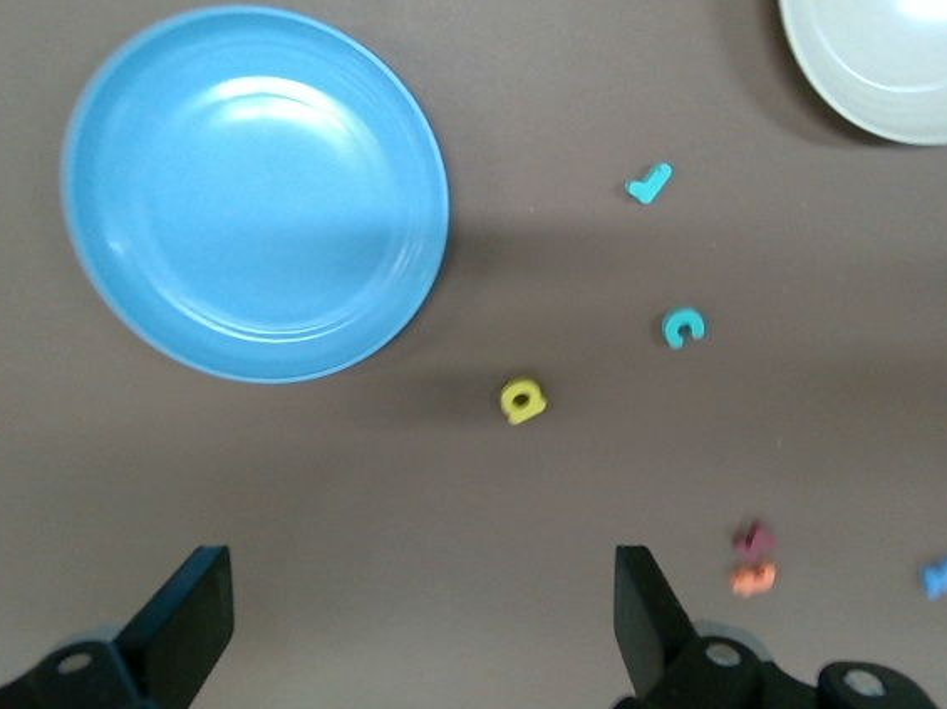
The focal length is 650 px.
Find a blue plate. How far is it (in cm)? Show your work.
Location: (257, 198)
Endpoints: (115, 54), (396, 334)
Apparent size = √((396 - 115)² + (334 - 54)²) = 397 px
Real size ≈ 19.9 cm
Depth = focal length · real size / apparent size = 650 · 19.9 / 397 = 32.6 cm
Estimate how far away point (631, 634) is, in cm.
13.4
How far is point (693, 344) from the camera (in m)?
0.409
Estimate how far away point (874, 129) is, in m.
0.357
